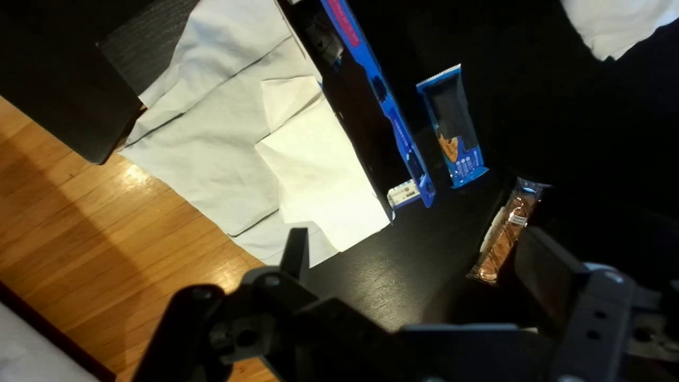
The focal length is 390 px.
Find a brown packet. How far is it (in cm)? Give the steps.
Pixel: (504, 233)
Opposite edges: (479, 280), (531, 182)
Size in the image = √((531 - 479)² + (280 - 182)²) = 111 px
Real size ≈ 15.2 cm
Distance from the camera = focal length × real size / size in the image = 390 × 15.2 / 111 = 53.4 cm
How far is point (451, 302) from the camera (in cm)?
56.9
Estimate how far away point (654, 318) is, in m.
0.111
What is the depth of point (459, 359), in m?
0.086
